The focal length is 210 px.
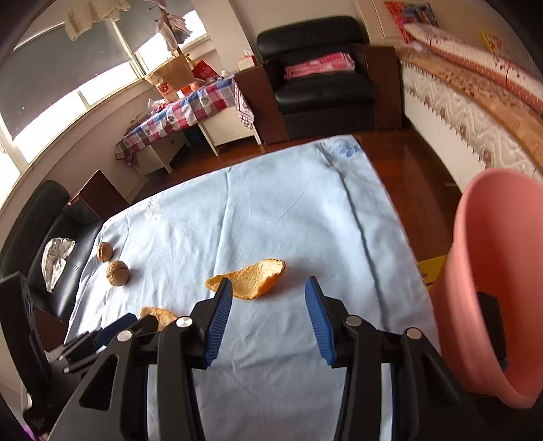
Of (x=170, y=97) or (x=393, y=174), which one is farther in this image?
(x=170, y=97)

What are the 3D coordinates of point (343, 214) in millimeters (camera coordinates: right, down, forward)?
(65, -14, 177)

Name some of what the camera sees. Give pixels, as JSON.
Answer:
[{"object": "pink bucket", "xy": [492, 271]}]

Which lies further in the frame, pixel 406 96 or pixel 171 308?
pixel 406 96

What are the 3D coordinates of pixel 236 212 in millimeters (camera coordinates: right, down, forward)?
(-39, -22, 240)

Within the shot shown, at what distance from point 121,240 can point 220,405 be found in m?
0.320

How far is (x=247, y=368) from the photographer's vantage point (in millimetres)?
131

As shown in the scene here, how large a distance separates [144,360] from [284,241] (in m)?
0.152

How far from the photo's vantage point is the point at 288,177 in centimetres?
23.3

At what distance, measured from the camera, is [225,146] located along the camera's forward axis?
153.9cm

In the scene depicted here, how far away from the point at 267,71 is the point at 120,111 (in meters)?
1.494

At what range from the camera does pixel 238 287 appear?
0.171m

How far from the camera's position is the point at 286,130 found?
117.0 cm

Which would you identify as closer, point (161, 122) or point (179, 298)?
point (179, 298)

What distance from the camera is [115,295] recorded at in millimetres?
229

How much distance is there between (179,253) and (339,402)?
0.725 feet

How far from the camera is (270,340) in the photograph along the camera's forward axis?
141 millimetres

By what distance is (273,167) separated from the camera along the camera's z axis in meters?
0.249
